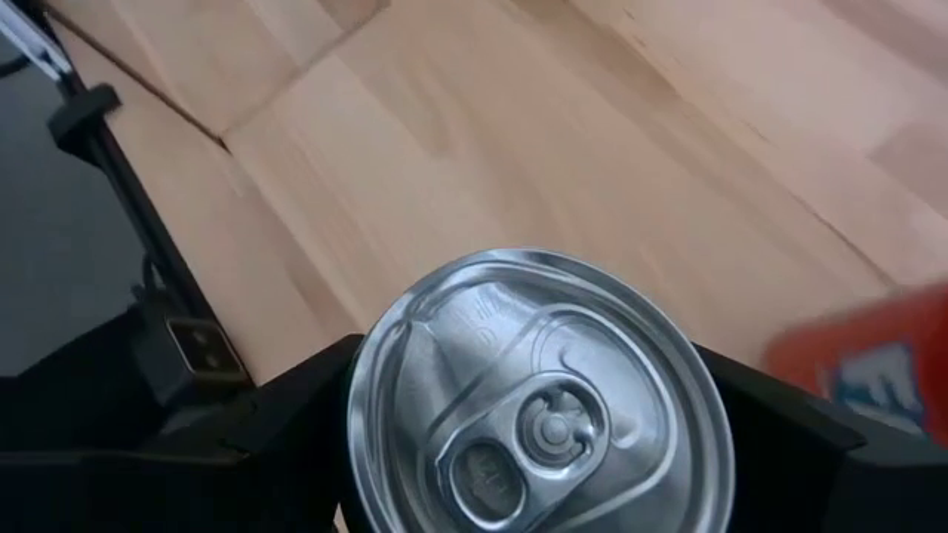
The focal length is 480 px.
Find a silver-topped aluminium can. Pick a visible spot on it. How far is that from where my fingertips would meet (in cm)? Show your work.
Where the fingertips would meet: pixel (517, 352), depth ≈ 10.9 cm
Silver-topped aluminium can: pixel (538, 421), depth ≈ 6.7 cm
Ahead = object depth - fingertip depth = 6.7 - 10.9 = -4.2 cm
Right of the fingertips ≈ -0.1 cm
Down from the fingertips ≈ 0.3 cm
Straight-line distance = √(ahead² + right² + down²) = √((-4.2)² + (-0.1)² + 0.3²) = 4.2 cm
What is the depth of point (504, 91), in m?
0.280
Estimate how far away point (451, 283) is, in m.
0.076
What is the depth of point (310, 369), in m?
0.085
